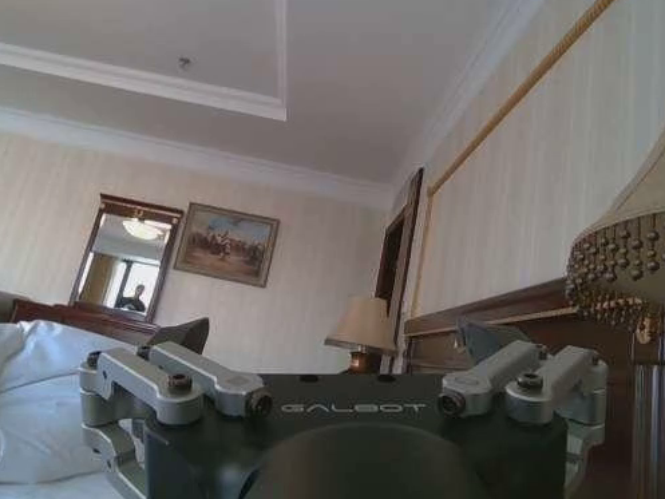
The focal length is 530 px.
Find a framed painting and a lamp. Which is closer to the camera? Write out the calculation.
Framed painting: pixel (228, 244), depth ≈ 443.8 cm
Lamp: pixel (364, 332), depth ≈ 294.0 cm
Depths: 294.0 < 443.8
Closer to the camera: lamp
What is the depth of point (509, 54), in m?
2.151
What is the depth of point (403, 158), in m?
3.979
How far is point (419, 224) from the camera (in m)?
3.246
